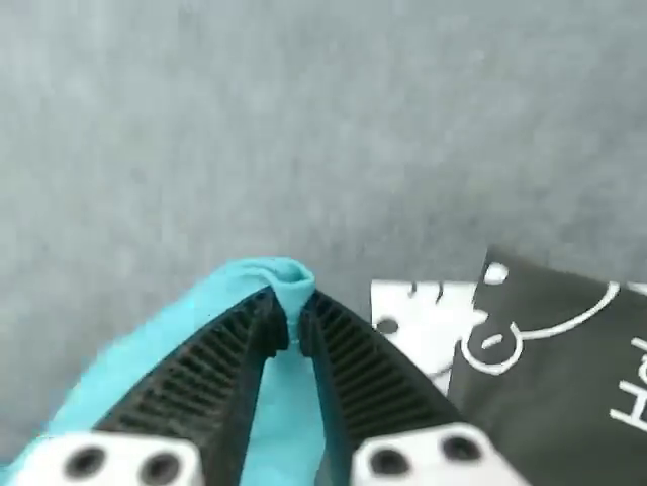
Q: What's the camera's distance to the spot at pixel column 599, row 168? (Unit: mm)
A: About 254 millimetres.
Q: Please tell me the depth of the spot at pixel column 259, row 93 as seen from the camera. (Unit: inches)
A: About 10.5 inches.
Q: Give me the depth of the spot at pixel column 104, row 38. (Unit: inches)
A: About 10.7 inches.
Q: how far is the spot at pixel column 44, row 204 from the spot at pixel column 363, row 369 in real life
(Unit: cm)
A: About 23.8 centimetres.
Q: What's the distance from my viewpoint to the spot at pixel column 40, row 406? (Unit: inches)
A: About 9.8 inches.
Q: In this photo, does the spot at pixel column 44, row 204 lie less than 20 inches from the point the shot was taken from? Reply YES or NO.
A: YES.
